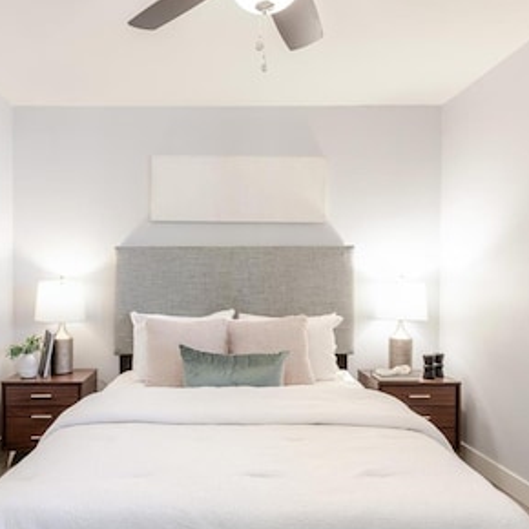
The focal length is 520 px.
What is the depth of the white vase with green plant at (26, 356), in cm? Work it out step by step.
Edges: (31, 334), (31, 378)
Real size ≈ 29.0 cm
Size in pixels = 378 - 334 = 44 px
Depth = focal length × real size / size in pixels = 520 × 29.0 / 44 = 342.7 cm
